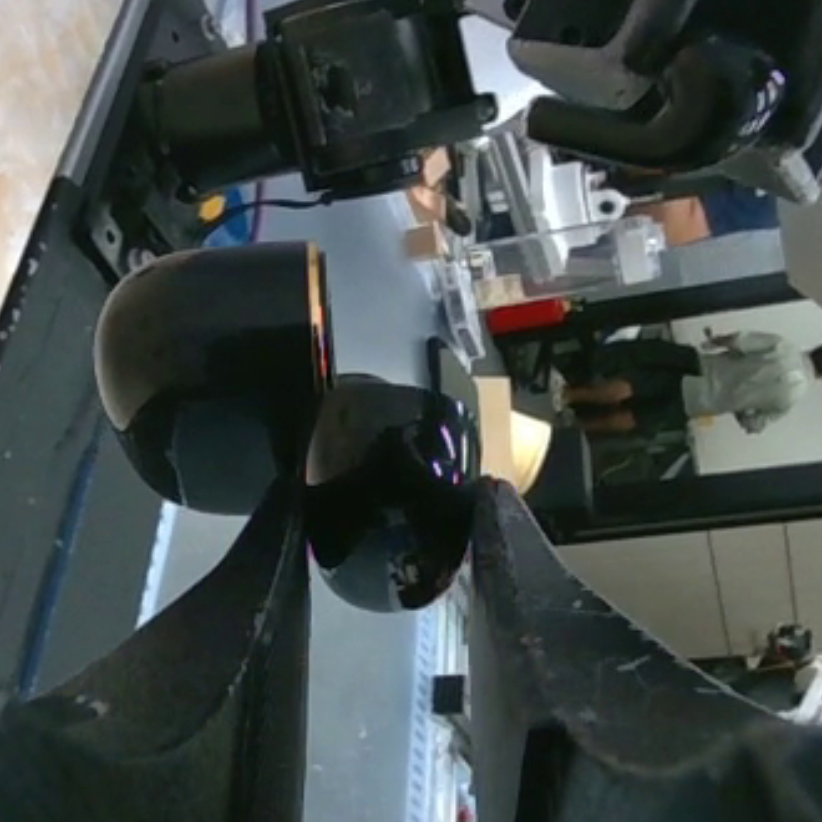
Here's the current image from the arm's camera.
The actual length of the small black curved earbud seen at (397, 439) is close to 2.9 cm.
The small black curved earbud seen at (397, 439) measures 2.0 cm across.
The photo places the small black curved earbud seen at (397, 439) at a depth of 13.0 cm.
